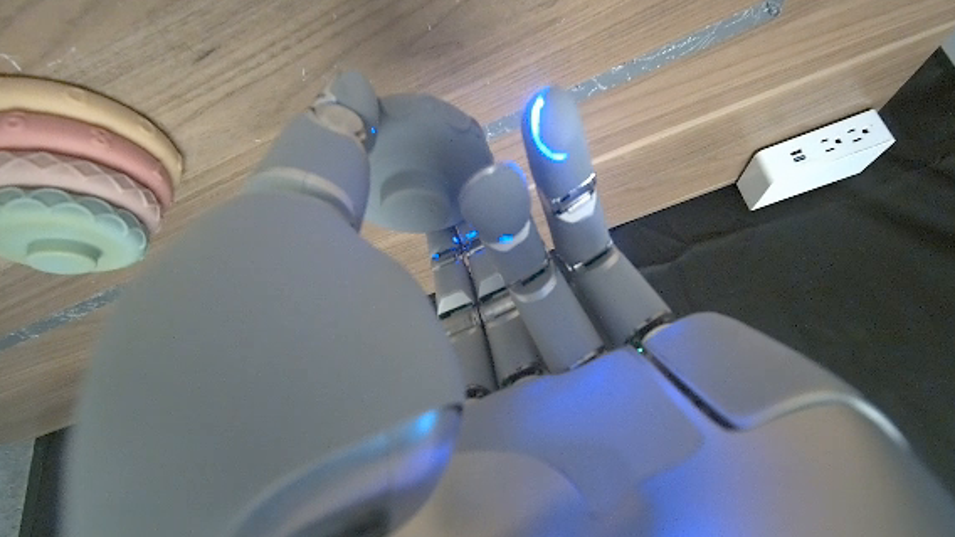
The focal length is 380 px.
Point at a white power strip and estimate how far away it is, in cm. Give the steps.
Location: (828, 154)
Edge pixels: (804, 133), (823, 184)
Apparent size = sqrt((823 - 804)^2 + (184 - 133)^2) = 54 px
Real size: about 6.7 cm
Depth = focal length * real size / apparent size = 380 * 6.7 / 54 = 47.1 cm
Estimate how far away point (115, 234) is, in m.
0.207
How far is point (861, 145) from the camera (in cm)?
43.4
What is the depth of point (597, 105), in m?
0.321
